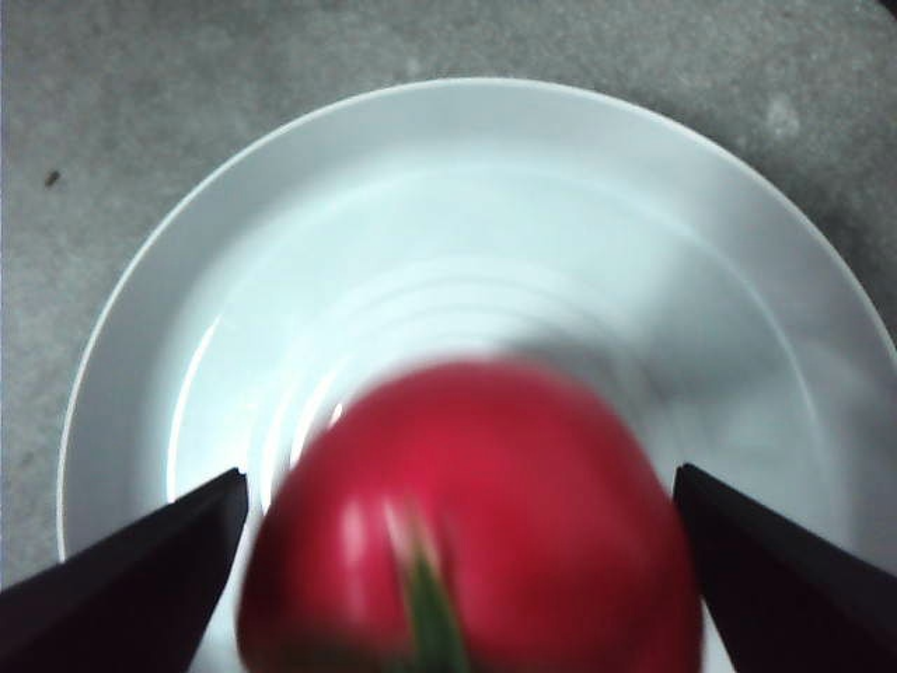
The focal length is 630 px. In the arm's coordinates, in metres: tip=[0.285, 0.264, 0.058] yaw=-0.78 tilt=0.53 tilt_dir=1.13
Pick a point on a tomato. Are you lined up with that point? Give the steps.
Tomato: at (477, 519)
Where the gripper would land: (464, 486)
Error right in the picture ≈ 0.008 m
Error up in the picture ≈ 0.000 m
Picture right, in the arm's axes = (cos(yaw), sin(yaw)) = (cos(-0.78), sin(-0.78)) = (0.711, -0.703)
Picture up, in the arm's axes = (-sin(yaw), cos(yaw)) = (0.703, 0.711)
Move = error right × picture right + error up × picture up = 0.008 × (0.711, -0.703) + 0.000 × (0.703, 0.711) = (0.006, -0.006) m
New position = tip + move = (0.285, 0.264) + (0.006, -0.006) = (0.291, 0.258) m
Length of the move = √(0.006² + (-0.006)²) = 0.008 m
Lined up (within 0.02 m)? 0.008 < 0.02, so yes
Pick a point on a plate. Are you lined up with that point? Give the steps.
Plate: at (463, 209)
Where the gripper would land: (464, 486)
Error right in the picture ≈ -0.005 m
Error up in the picture ≈ 0.063 m
Picture right, in the arm's axes = (cos(yaw), sin(yaw)) = (cos(-0.78), sin(-0.78)) = (0.711, -0.703)
Picture up, in the arm's axes = (-sin(yaw), cos(yaw)) = (0.703, 0.711)
Move = error right × picture right + error up × picture up = -0.005 × (0.711, -0.703) + 0.063 × (0.703, 0.711) = (0.041, 0.048) m
New position = tip + move = (0.285, 0.264) + (0.041, 0.048) = (0.326, 0.312) m
Length of the move = √(0.041² + 0.048²) = 0.063 m
Lined up (within 0.02 m)? 0.063 ≥ 0.02, so no
